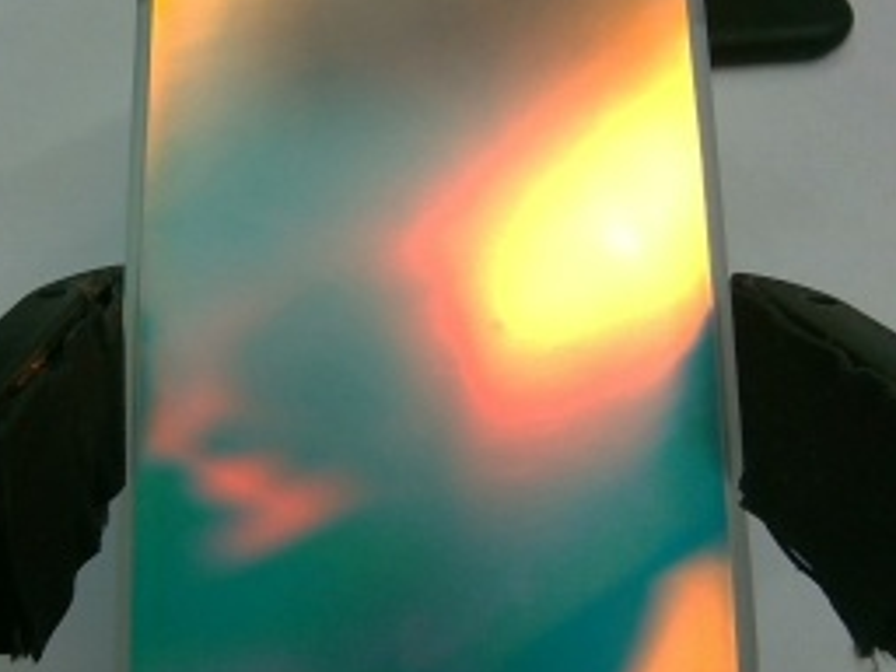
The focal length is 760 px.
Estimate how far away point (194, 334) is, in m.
0.080
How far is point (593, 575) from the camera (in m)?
0.078
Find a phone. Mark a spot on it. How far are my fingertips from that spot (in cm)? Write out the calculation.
Where the fingertips would meet: pixel (418, 341), depth ≈ 11.4 cm
Phone: pixel (432, 512), depth ≈ 7.8 cm
Ahead = object depth - fingertip depth = 7.8 - 11.4 = -3.6 cm
Right of the fingertips ≈ -0.2 cm
Down from the fingertips ≈ 1.5 cm
Total distance = √(ahead² + right² + down²) = √((-3.6)² + (-0.2)² + 1.5²) = 3.9 cm
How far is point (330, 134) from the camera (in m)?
0.083
